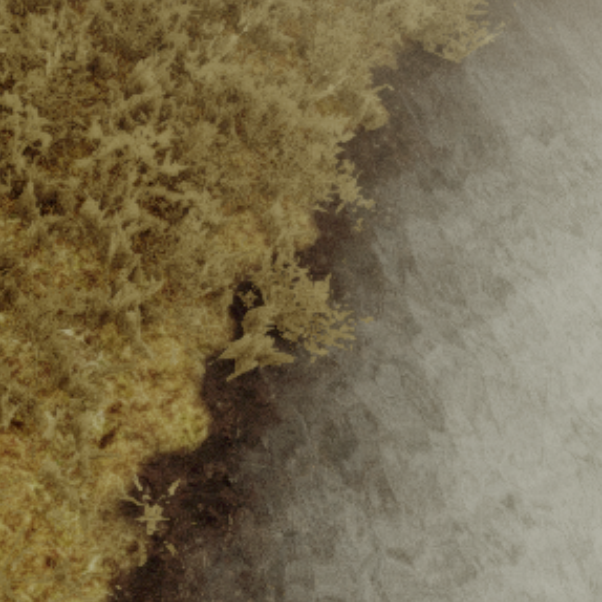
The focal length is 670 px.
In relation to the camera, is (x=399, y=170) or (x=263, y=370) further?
(x=399, y=170)

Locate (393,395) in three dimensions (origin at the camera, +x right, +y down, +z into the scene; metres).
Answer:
(0.69, 0.71, 5.17)

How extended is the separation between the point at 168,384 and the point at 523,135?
5.19 meters

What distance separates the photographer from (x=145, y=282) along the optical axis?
4.40 meters

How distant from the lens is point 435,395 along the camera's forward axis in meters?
5.39

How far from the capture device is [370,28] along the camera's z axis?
6529mm

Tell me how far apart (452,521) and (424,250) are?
2.25 meters

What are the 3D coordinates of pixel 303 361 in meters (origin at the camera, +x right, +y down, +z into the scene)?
(0.01, 0.42, 4.83)

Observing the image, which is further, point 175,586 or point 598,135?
point 598,135

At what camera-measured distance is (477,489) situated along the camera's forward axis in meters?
5.29

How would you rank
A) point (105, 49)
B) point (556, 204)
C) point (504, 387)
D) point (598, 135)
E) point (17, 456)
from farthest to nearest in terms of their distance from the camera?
point (598, 135)
point (556, 204)
point (504, 387)
point (105, 49)
point (17, 456)

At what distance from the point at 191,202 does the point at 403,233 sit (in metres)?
2.14

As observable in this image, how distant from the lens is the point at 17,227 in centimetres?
411

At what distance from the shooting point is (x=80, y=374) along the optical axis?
3.96 meters

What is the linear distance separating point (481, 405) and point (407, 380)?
0.76 metres

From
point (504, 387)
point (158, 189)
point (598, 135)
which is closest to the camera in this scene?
point (158, 189)

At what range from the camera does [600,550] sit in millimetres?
5722

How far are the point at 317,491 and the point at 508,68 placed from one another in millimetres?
5673

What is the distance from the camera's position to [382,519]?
471 cm

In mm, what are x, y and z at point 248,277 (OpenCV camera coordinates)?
(-386, -176, 4831)

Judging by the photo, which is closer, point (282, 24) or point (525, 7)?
point (282, 24)

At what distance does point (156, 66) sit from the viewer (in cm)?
496

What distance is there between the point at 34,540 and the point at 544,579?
3803mm
